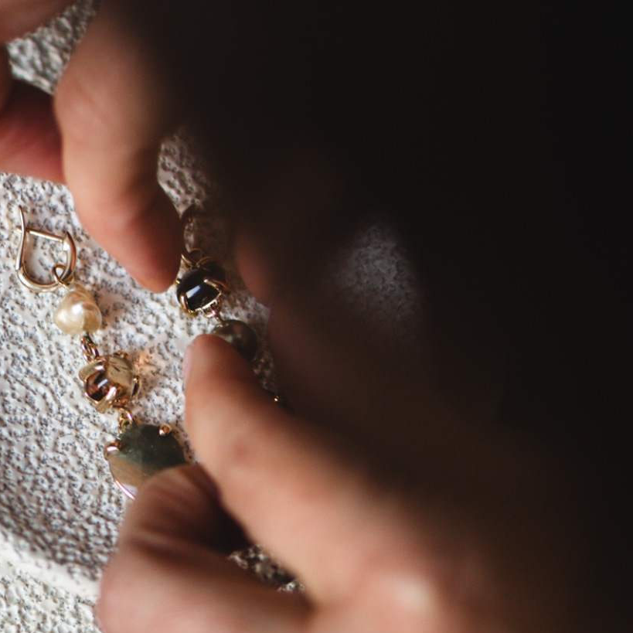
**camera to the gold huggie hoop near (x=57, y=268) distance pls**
around 249 mm

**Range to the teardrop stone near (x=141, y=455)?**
around 229 mm

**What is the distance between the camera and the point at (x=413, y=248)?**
around 248 mm

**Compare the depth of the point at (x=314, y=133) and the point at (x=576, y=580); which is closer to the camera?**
the point at (x=576, y=580)

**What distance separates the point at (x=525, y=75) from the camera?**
around 209 mm

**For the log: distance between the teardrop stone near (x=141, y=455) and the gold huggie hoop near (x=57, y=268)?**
around 41 mm

